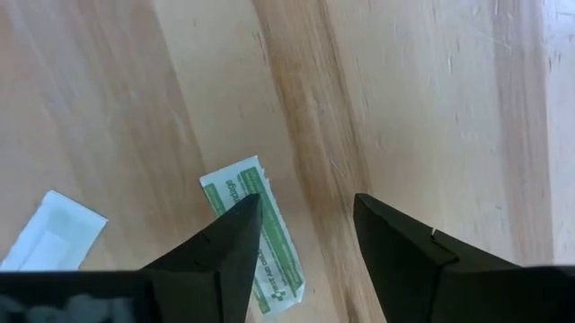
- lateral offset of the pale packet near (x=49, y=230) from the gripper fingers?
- left 9.3 centimeters
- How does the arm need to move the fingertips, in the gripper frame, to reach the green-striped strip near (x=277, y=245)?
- left 1.4 centimeters, down 1.3 centimeters and back 0.3 centimeters
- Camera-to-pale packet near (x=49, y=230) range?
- 10.1 centimeters
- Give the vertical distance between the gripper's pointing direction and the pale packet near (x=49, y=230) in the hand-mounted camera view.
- down 0.2 centimeters
